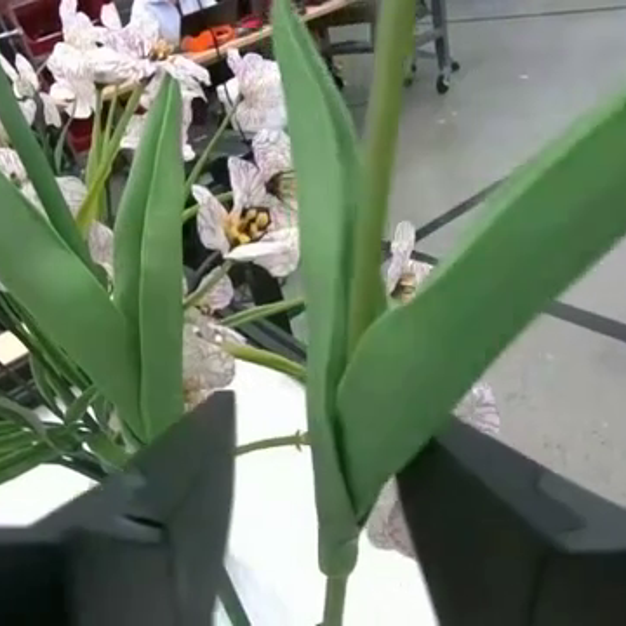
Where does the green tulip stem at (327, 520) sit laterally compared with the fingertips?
right 1 mm
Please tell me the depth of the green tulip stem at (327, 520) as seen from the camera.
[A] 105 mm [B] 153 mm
[A] 105 mm
